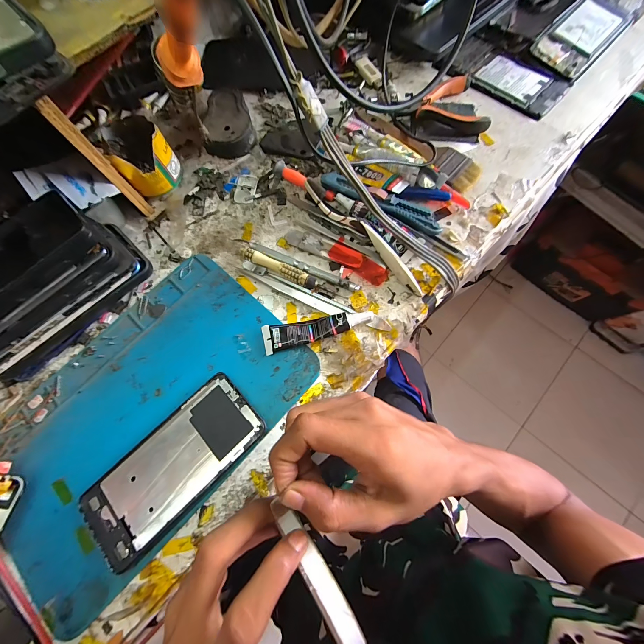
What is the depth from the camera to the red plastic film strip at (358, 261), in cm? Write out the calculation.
Opposite edges: (330, 247), (386, 280)
Actual size across the view ≈ 7.1 cm
Apparent size = √((386 - 330)² + (280 - 247)²) = 65 px
Focal length ≈ 280 px
Depth = focal length · actual size / apparent size = 280 · 7.1 / 65 = 30.6 cm
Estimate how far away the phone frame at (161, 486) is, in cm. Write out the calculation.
Opposite edges: (242, 396), (96, 542)
Actual size across the view ≈ 18.4 cm
Apparent size = √((242 - 96)² + (542 - 396)²) = 206 px
Depth = focal length · actual size / apparent size = 280 · 18.4 / 206 = 25.0 cm
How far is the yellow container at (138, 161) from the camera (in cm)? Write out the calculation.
Opposite edges: (116, 120), (166, 194)
Actual size across the view ≈ 10.4 cm
Apparent size = √((166 - 116)² + (194 - 120)²) = 89 px
Depth = focal length · actual size / apparent size = 280 · 10.4 / 89 = 32.7 cm
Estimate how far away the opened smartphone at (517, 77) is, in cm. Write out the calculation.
Opposite edges: (459, 52), (556, 103)
Actual size across the view ≈ 14.7 cm
Apparent size = √((556 - 459)² + (103 - 52)²) = 110 px
Depth = focal length · actual size / apparent size = 280 · 14.7 / 110 = 37.4 cm
